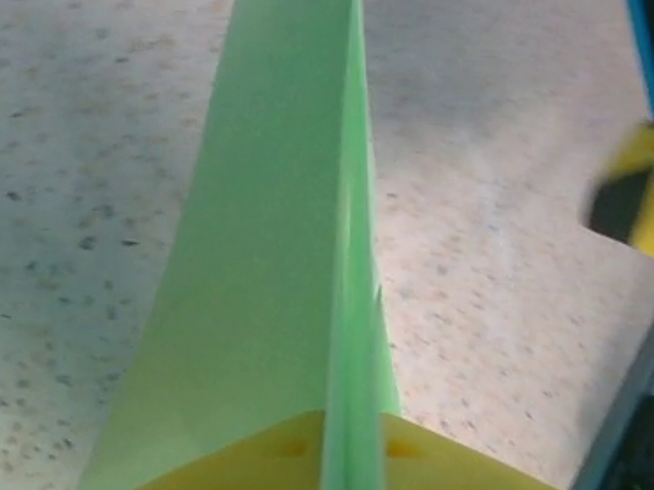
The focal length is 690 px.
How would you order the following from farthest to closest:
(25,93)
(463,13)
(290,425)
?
(463,13)
(25,93)
(290,425)

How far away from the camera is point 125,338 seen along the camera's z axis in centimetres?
17.6

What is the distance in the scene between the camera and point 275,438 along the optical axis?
0.08 metres

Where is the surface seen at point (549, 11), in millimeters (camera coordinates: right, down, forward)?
(132, -139, 396)

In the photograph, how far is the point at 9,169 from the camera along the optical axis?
0.16m

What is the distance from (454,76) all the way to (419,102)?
3.5cm

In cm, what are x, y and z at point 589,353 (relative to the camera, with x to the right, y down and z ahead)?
(15.4, 6.4, 40.3)

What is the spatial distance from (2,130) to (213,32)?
73mm

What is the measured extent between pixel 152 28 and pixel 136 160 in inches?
1.49

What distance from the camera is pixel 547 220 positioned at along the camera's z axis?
1.221 feet

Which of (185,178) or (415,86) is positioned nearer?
(185,178)

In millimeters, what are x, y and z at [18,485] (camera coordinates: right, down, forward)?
(-68, 53, 154)

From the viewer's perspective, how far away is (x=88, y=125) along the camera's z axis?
17.1cm

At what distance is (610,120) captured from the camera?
464mm

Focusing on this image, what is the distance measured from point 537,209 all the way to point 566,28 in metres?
0.13

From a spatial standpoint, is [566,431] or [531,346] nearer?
[531,346]

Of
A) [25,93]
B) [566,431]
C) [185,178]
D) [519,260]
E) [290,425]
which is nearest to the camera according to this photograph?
[290,425]

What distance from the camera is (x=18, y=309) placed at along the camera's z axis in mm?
156

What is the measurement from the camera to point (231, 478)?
7.3 cm

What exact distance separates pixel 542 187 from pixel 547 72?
0.07m

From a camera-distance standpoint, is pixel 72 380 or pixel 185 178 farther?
pixel 185 178

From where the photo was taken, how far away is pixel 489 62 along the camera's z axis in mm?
334

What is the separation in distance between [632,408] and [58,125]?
1.359 ft
